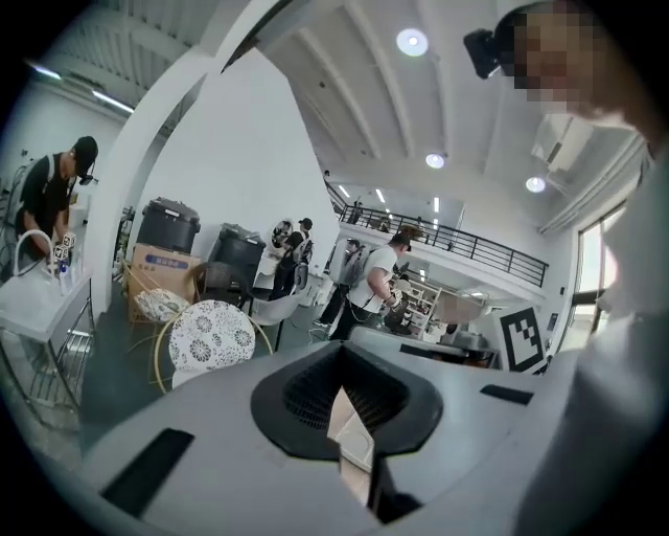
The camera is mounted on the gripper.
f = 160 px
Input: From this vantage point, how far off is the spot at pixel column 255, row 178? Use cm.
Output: 204.5 centimeters
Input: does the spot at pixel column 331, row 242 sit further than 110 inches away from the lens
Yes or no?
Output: yes
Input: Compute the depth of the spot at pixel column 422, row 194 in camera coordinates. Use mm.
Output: 5979 millimeters
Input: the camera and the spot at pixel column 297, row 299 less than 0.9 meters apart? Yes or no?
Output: no
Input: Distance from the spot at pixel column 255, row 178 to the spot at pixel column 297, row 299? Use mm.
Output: 1985 millimeters
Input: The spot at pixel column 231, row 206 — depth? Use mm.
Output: 1932 millimeters
